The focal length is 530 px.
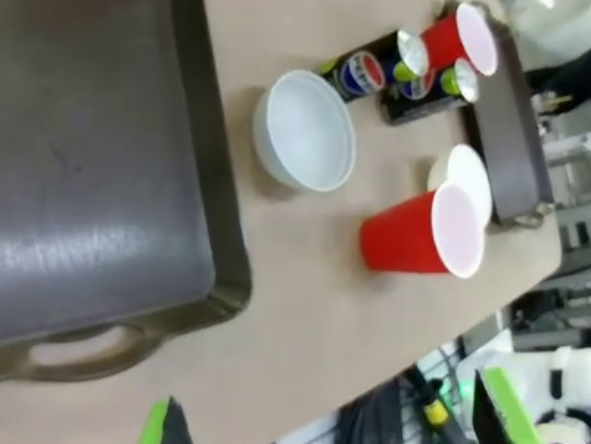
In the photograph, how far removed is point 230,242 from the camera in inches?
17.31

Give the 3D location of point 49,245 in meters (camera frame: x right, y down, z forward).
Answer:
(-0.175, 0.018, 0.353)

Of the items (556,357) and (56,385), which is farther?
(556,357)

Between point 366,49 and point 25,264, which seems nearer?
point 25,264

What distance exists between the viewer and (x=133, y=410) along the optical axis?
39.1 centimetres

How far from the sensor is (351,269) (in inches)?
22.47

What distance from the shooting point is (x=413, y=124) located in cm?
70.2

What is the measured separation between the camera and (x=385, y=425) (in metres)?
0.767

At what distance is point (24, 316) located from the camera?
333 mm

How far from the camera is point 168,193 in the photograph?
0.430 metres

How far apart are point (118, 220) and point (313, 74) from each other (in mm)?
289

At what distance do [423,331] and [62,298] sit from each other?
0.441 metres

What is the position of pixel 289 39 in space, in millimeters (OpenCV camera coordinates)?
(-6, -199, 559)

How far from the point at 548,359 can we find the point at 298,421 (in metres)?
0.662

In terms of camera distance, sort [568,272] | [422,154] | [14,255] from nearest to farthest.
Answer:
[14,255]
[422,154]
[568,272]

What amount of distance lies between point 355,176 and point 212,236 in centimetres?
21.3

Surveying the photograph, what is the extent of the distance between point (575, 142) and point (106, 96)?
8.124ft

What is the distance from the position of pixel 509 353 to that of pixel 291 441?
1.909 ft

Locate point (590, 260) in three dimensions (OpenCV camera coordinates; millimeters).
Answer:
(1427, 201, 2325)

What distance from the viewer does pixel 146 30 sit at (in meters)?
0.433

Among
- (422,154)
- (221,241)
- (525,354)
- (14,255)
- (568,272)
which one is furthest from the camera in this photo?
(568,272)

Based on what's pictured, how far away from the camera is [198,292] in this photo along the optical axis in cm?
43.2

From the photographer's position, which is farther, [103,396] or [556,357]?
[556,357]
